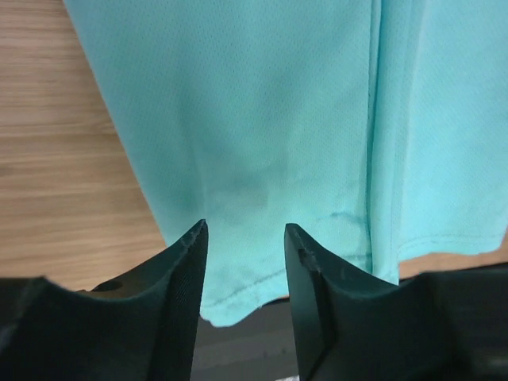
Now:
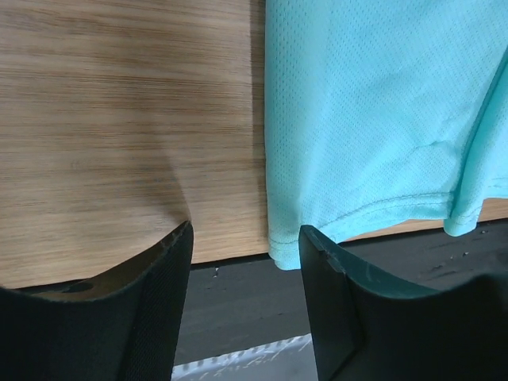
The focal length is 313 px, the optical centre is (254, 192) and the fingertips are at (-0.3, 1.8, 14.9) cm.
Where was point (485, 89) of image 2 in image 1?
[363, 167]
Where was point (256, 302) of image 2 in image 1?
[206, 352]
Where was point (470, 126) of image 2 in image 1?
[363, 199]
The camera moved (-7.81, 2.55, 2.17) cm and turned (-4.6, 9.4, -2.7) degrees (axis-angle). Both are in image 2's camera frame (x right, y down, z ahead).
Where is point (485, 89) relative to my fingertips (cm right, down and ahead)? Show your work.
Match in image 1: (363, 167)
Lens distortion: small
Without the rotation = (363, 167) rotated by (4.6, -9.4, 2.7) degrees = (310, 147)
Disparity in x = 310 - 485 = -175 px
Pixels from centre = 310 - 254 = 56 px
Depth = (focal length * move right - pixels from centre * move ahead) / disparity = (313 * (-7.81) - 56 * 2.17) / (-175) = (-2444.53 - 121.52) / (-175) = -2566.05 / (-175) = 14.7 cm
Right of the camera ~ 11.0 cm
Down from the camera ~ -4.9 cm
Offset = (right, down, depth) - fingertips = (11.0, -4.9, 14.7) - (-0.3, 1.8, 14.9) = (11.3, -6.7, -0.2) cm
Between the fingers? no
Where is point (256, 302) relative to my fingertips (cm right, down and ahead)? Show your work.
Match in image 1: (206, 352)
Lens distortion: small
Without the rotation = (206, 352) rotated by (4.6, -9.4, 2.7) degrees = (147, 324)
Disparity in x = 147 - 256 = -109 px
Pixels from centre = 147 - 254 = -107 px
Depth = (focal length * move right - pixels from centre * move ahead) / disparity = (313 * (-7.81) - (-107) * 2.17) / (-109) = (-2444.53 - (-232.19)) / (-109) = -2212.34 / (-109) = 20.3 cm
Right of the camera = (x - centre x) * depth / focal length = (256 - 254) * 20.3 / 313 = 0.1 cm
Down from the camera = (y - centre y) * depth / focal length = (302 - 192) * 20.3 / 313 = 7.1 cm
Offset = (right, down, depth) - fingertips = (0.1, 7.1, 20.3) - (-0.3, 1.8, 14.9) = (0.4, 5.3, 5.4) cm
Between the fingers? no
